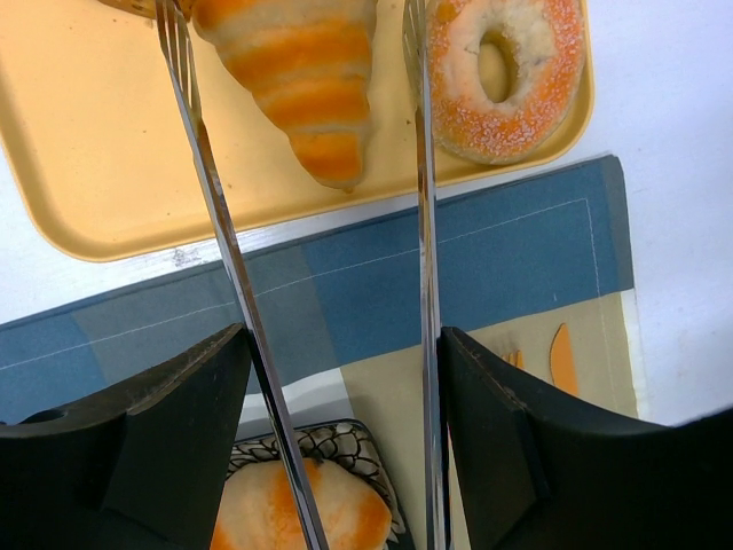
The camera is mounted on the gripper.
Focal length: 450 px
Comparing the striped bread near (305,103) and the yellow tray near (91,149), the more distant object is the yellow tray.
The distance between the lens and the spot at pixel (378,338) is 270 mm.
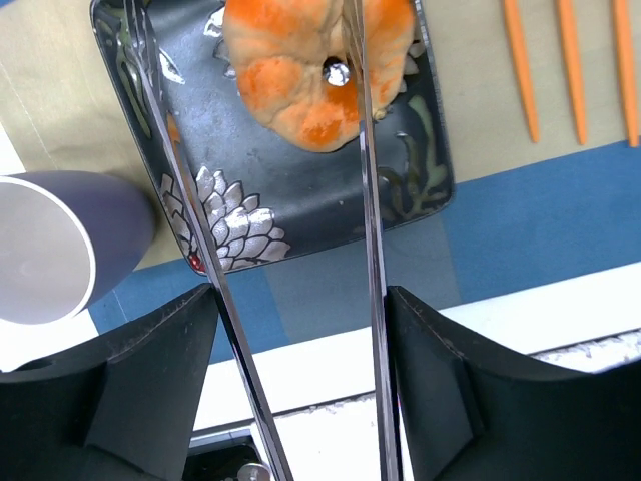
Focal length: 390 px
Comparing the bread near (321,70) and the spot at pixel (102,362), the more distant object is the bread near (321,70).
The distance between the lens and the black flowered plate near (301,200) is 274 mm.
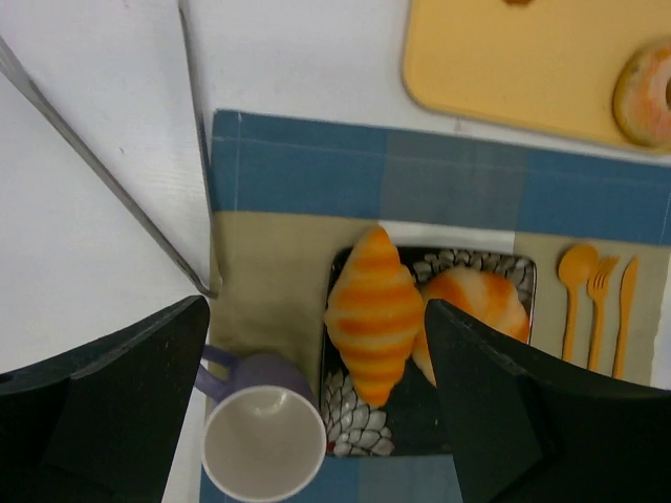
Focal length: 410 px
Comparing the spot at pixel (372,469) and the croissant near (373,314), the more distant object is the spot at pixel (372,469).
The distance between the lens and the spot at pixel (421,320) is 327 mm.
